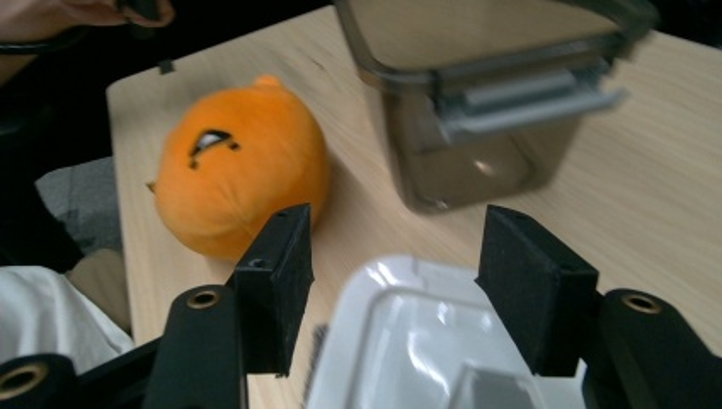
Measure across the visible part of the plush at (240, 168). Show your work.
Actual span ≈ 12.0 cm
Edge pixels: (156, 208), (321, 131)
Apparent span = sqrt((321 - 156)^2 + (208 - 131)^2) = 182 px
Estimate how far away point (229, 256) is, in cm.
24.0
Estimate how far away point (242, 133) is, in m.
0.228
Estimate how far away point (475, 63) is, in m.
0.183
